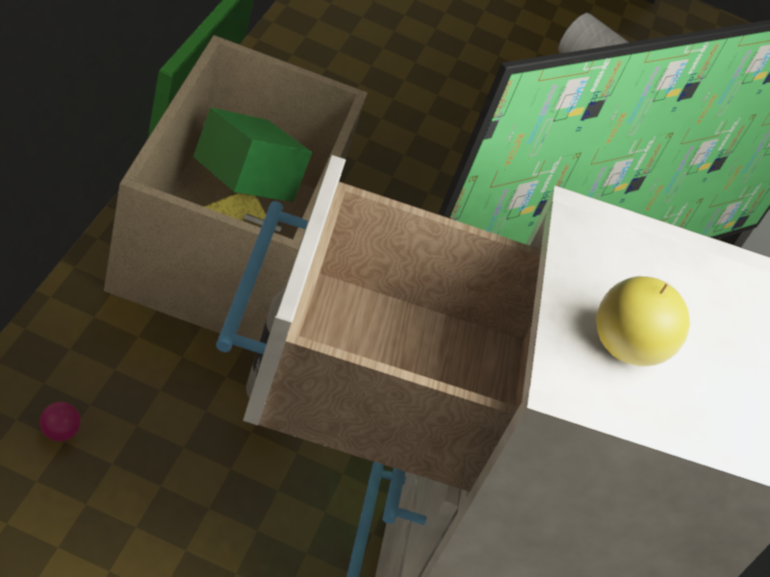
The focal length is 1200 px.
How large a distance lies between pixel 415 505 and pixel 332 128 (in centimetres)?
58.7

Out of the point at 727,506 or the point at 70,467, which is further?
the point at 70,467

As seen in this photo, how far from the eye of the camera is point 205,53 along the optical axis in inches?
56.63

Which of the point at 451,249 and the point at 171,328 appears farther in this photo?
the point at 171,328

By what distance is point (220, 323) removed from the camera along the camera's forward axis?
1365 millimetres

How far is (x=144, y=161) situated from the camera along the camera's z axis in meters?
1.29

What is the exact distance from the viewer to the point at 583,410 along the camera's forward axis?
82.0 centimetres

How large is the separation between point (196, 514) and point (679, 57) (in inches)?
25.77

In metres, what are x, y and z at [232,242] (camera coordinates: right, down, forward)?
(-0.162, -0.049, 1.274)

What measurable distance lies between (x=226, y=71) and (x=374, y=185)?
10.31 inches

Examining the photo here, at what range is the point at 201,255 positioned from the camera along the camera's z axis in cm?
129.7

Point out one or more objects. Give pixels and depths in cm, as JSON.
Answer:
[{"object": "ball", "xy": [60, 421], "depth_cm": 119.8}]

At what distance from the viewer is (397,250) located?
1007mm

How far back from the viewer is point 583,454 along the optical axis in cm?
83.1

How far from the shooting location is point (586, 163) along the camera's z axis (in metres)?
1.21

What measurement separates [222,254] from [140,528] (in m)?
0.30

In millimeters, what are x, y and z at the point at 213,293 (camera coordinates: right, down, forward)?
(-191, 6, 1334)

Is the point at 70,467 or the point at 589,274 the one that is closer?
the point at 589,274
